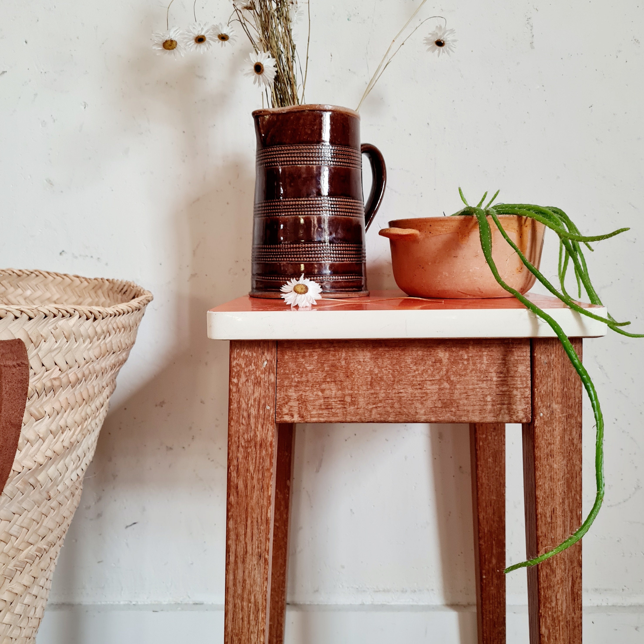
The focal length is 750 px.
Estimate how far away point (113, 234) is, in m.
0.861
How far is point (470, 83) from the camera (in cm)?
83.1
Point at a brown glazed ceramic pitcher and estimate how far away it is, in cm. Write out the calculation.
Location: (312, 200)
Endpoints: (314, 105), (322, 294)
Apparent size = sqrt((322 - 314)**2 + (294 - 105)**2) = 189 px
True size ~ 16.9 cm
Distance from the camera = focal length * true size / apparent size = 750 * 16.9 / 189 = 67.1 cm
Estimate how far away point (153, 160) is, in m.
0.854
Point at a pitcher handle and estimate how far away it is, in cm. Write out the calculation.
Location: (375, 182)
Endpoints: (367, 230), (375, 145)
Apparent size = sqrt((375 - 367)**2 + (230 - 145)**2) = 85 px
True size ~ 8.4 cm
Distance from the camera = focal length * true size / apparent size = 750 * 8.4 / 85 = 74.1 cm
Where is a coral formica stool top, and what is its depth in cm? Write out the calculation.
Location: (395, 319)
Endpoints: (208, 319), (604, 316)
Apparent size = sqrt((604 - 208)**2 + (319 - 316)**2) = 396 px
True size ~ 29.3 cm
Distance from the camera = focal length * true size / apparent size = 750 * 29.3 / 396 = 55.5 cm
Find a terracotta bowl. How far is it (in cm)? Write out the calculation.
Location: (461, 255)
Endpoints: (391, 257), (540, 254)
Apparent size = sqrt((540 - 391)**2 + (257 - 254)**2) = 149 px
True size ~ 12.5 cm
Distance from the camera = focal length * true size / apparent size = 750 * 12.5 / 149 = 62.9 cm
